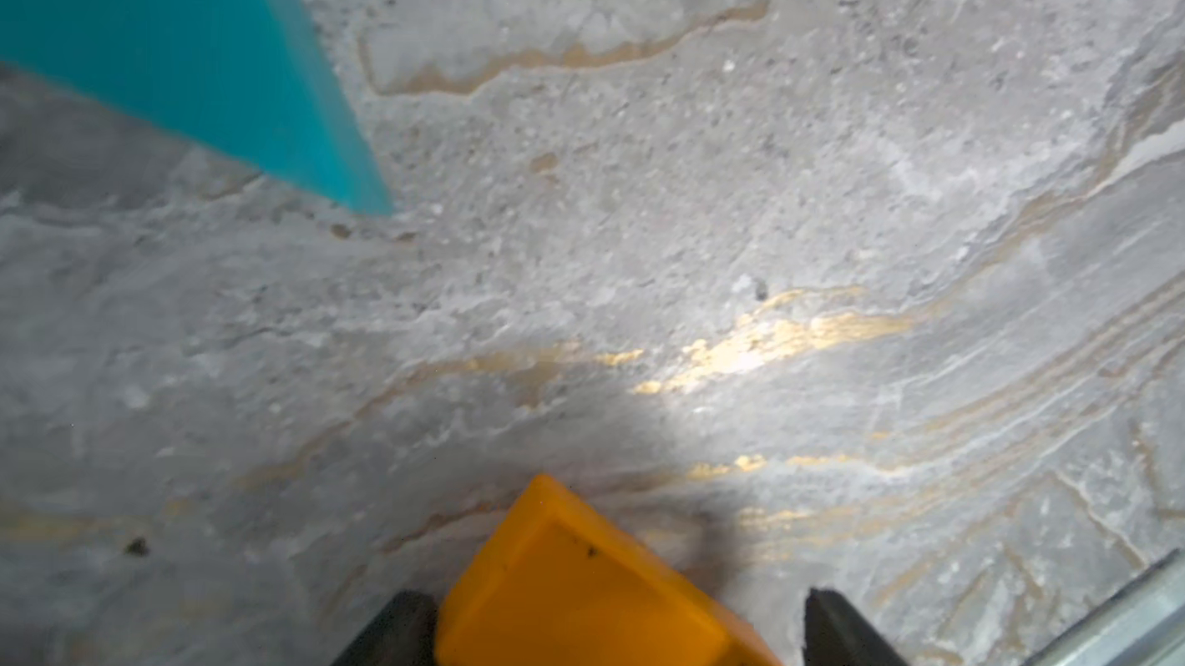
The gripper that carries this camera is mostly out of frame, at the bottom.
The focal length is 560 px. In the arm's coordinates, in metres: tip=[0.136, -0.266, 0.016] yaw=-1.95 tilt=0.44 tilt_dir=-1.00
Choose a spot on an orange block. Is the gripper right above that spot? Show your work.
Orange block: pixel (595, 648)
Where the gripper would land: (621, 624)
Gap right in the picture ≈ -0.006 m
Gap up in the picture ≈ 0.002 m
Picture right, in the arm's axes = (cos(yaw), sin(yaw)) = (cos(-1.95), sin(-1.95)) = (-0.370, -0.929)
Picture up, in the arm's axes = (-sin(yaw), cos(yaw)) = (0.929, -0.370)
Move = gap right × picture right + gap up × picture up = -0.006 × (-0.370, -0.929) + 0.002 × (0.929, -0.370) = (0.004, 0.005) m
New position = tip + move = (0.136, -0.266) + (0.004, 0.005) = (0.140, -0.261) m
Distance to move = √(0.004² + 0.005²) = 0.006 m
Lined up (within 0.02 m)? 0.006 < 0.02, so yes
